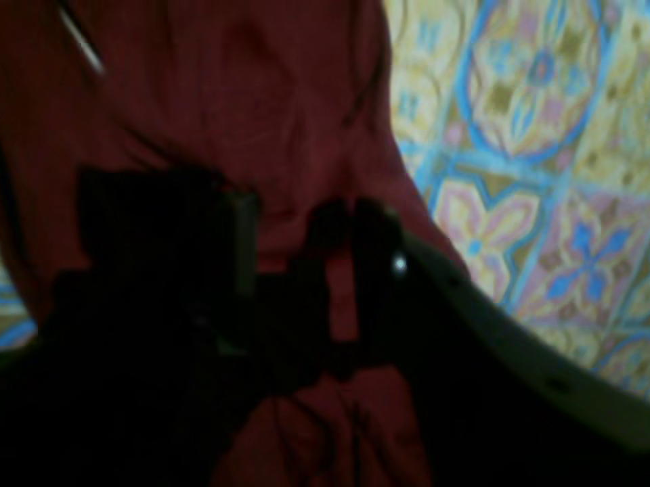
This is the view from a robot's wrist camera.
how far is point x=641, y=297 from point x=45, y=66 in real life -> 35.3 centimeters
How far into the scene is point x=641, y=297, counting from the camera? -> 26.8 centimeters
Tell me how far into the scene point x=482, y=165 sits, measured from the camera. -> 19.0 centimeters
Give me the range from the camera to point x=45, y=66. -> 10.7 centimeters
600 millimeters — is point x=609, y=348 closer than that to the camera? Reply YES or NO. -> YES
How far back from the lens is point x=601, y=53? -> 19.5 centimeters
